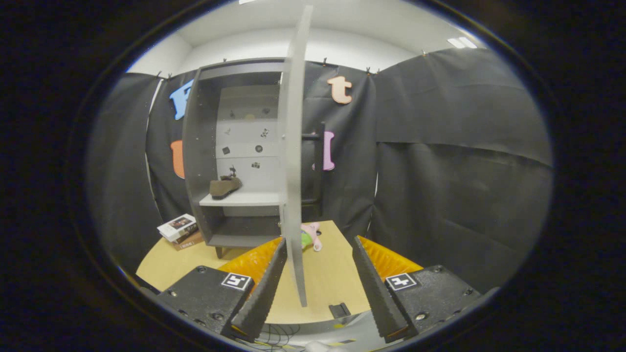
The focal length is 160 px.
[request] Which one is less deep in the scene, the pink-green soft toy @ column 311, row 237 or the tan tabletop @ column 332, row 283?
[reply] The tan tabletop is closer.
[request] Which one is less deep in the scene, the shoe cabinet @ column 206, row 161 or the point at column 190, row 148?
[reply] The point at column 190, row 148 is closer.
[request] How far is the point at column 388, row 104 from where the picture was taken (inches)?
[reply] 36 in, roughly.
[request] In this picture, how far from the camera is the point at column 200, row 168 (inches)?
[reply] It's roughly 21 in from the lens.
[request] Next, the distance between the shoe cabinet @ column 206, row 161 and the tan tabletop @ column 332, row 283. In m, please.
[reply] Approximately 0.80 m.
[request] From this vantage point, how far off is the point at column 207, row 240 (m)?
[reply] The camera is 0.51 m from the point at column 207, row 240.
